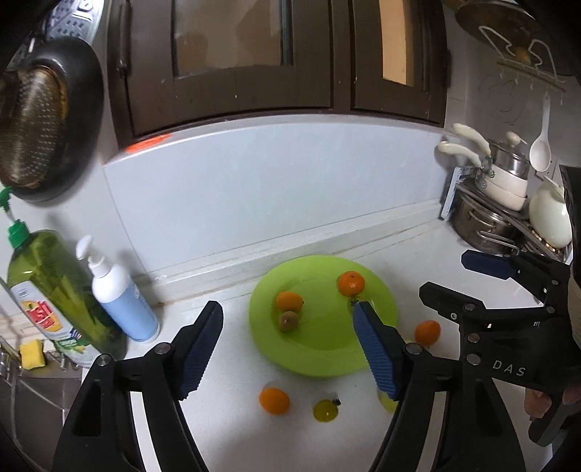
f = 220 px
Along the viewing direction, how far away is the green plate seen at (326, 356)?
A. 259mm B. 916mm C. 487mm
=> A.
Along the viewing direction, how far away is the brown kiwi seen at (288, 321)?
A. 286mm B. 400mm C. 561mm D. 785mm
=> A.
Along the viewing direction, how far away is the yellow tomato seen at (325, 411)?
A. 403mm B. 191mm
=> B.
